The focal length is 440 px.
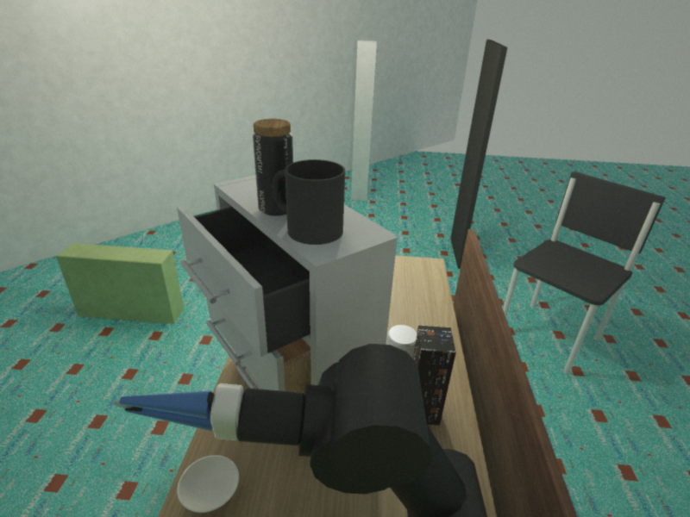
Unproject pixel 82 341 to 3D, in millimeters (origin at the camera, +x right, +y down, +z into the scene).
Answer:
(-1363, 432, 2268)

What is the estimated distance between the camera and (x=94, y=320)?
95.09 inches

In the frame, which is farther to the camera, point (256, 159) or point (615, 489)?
point (615, 489)

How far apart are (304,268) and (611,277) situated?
6.126 feet

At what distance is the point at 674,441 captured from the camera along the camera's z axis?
1.866 meters

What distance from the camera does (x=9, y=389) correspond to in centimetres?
199.2

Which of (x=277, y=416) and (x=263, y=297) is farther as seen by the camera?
(x=263, y=297)

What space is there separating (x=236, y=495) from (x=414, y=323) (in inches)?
25.16

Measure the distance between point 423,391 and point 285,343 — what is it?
35.7cm

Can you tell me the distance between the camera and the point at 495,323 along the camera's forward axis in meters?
1.101

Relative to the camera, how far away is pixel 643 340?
7.920 ft

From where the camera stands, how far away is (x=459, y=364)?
1106 millimetres

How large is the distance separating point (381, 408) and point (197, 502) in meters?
0.533

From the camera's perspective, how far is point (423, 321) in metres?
1.247

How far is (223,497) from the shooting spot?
31.29 inches

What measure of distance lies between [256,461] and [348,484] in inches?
16.25

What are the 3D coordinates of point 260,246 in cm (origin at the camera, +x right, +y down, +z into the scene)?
(-18.3, -2.5, 95.0)

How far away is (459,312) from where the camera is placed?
1537mm

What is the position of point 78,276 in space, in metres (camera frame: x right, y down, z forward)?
(-1.392, 0.092, 2.285)

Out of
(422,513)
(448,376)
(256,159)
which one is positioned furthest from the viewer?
(448,376)

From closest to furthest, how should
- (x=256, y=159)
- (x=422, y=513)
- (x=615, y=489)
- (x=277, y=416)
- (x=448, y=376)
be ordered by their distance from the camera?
(x=277, y=416) → (x=422, y=513) → (x=256, y=159) → (x=448, y=376) → (x=615, y=489)

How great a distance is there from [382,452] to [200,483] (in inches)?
20.53

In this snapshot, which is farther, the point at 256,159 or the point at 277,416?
the point at 256,159
